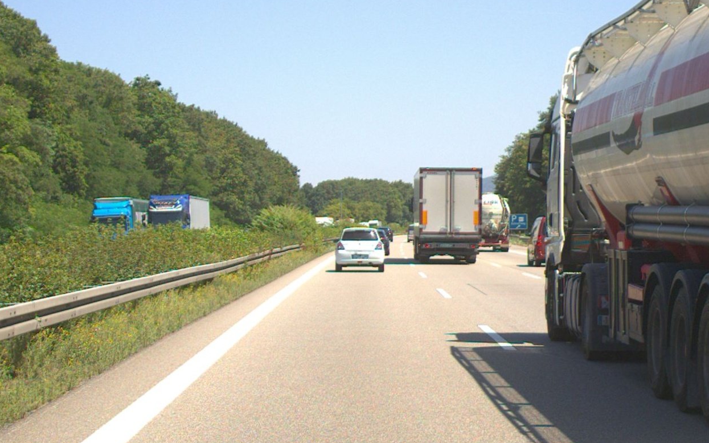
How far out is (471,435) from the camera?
46.9 ft

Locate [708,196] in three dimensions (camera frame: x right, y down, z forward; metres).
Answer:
(2.98, -0.21, 16.37)

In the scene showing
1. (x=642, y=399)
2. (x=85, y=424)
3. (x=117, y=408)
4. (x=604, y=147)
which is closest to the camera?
(x=85, y=424)

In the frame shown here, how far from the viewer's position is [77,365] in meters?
21.0

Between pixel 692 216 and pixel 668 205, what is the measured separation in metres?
1.83

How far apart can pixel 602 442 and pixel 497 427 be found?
1.14m

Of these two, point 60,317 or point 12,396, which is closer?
point 12,396

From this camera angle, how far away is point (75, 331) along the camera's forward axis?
873 inches

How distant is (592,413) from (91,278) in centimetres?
1015

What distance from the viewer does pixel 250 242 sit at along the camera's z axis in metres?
49.6

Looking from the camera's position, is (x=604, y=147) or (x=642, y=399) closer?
(x=642, y=399)

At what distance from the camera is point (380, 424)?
15092mm

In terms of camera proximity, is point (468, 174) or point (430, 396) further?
point (468, 174)

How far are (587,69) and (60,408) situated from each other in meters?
9.95

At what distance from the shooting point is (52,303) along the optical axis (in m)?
19.6

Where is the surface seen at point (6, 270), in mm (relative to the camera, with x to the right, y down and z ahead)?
(-3856, 538, 21665)

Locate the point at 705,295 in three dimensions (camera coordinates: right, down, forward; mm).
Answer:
(2841, 595, 15759)

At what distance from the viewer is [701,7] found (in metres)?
16.7

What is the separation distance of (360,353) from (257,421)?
8264mm

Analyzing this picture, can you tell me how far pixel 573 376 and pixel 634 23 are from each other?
12.3 feet

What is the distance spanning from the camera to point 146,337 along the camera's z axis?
2308cm

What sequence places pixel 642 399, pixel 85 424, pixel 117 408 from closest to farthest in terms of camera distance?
pixel 85 424
pixel 117 408
pixel 642 399

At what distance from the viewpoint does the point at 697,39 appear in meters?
18.6
